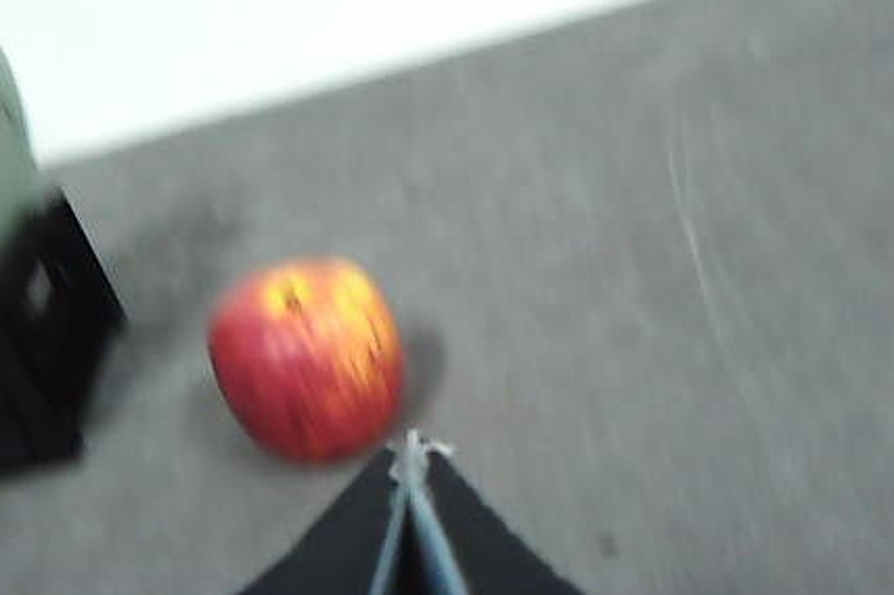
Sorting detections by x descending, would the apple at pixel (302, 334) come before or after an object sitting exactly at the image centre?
After.
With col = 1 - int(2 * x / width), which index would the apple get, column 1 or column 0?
Column 1.
